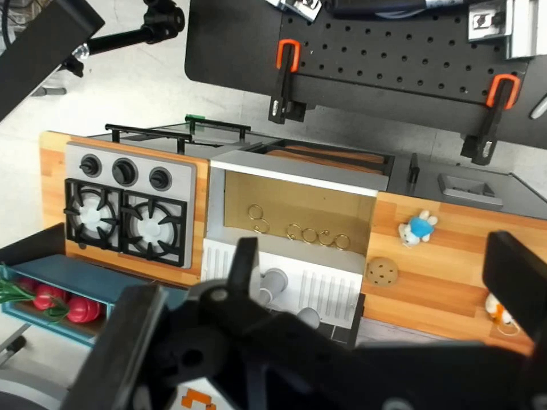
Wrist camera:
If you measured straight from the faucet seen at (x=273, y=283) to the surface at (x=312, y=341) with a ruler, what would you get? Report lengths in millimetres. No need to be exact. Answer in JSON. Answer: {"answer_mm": 715}
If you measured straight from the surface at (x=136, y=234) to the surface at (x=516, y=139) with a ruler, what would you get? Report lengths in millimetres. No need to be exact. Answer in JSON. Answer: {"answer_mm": 750}
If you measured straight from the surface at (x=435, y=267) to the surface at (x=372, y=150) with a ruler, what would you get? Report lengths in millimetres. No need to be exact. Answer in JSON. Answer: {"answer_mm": 613}
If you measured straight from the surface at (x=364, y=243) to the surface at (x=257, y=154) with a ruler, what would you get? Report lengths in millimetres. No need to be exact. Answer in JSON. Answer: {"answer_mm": 348}
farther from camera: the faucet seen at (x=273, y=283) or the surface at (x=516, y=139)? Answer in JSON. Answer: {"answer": "faucet seen at (x=273, y=283)"}
